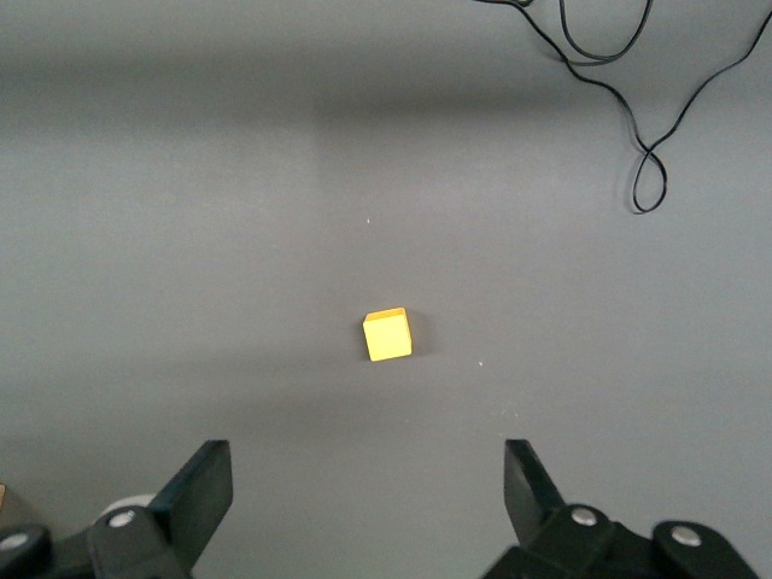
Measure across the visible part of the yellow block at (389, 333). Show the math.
Real span ≈ 5.4 cm
Endpoints: (365, 338), (409, 329)
Span in pixels = √((409 − 365)² + (338 − 329)²) = 45 px
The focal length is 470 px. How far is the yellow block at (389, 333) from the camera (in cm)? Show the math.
Depth = focal length × real span / span in pixels = 470 × 5.4 / 45 = 56.4 cm
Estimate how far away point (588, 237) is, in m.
0.584
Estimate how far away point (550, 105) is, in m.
0.563
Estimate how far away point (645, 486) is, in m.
0.630
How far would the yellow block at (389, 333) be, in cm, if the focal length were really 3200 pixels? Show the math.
Depth = focal length × real span / span in pixels = 3200 × 5.4 / 45 = 384.0 cm
